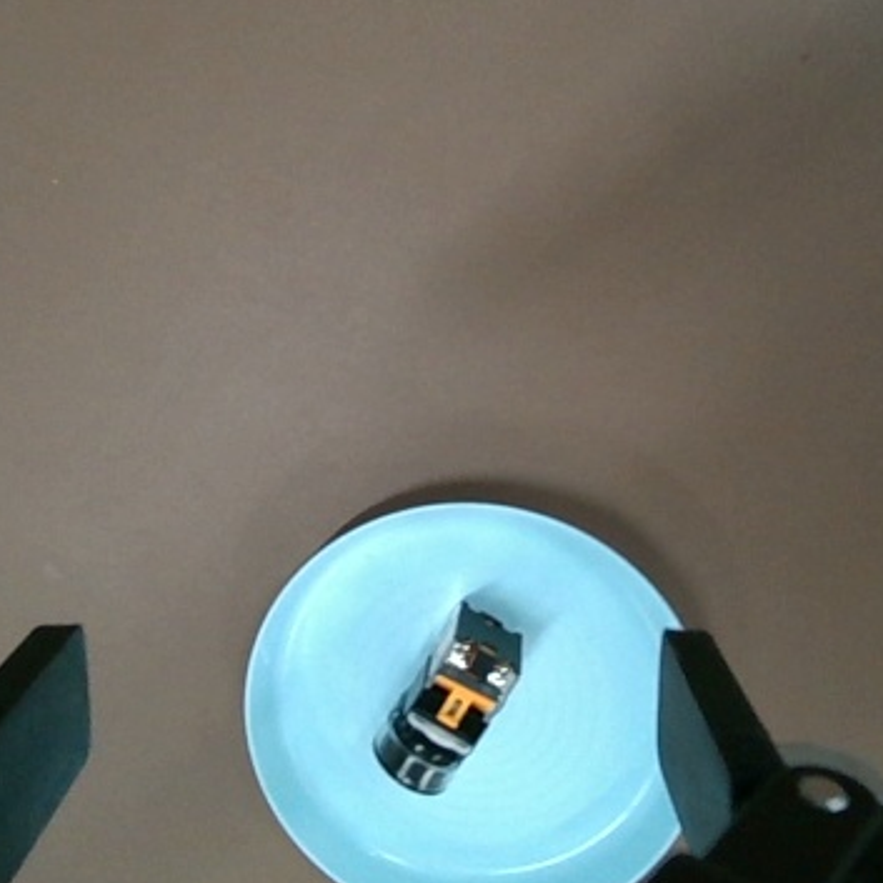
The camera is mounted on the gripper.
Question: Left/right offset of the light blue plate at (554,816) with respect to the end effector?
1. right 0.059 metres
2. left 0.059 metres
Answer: 1. right 0.059 metres

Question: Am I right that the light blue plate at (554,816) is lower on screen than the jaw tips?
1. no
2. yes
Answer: 2. yes

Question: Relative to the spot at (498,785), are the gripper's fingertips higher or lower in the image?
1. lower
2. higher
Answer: 2. higher

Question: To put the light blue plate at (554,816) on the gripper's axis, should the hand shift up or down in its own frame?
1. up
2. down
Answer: 2. down

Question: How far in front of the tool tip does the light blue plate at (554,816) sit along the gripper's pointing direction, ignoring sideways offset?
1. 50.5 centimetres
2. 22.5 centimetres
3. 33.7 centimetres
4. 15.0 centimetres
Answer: 2. 22.5 centimetres

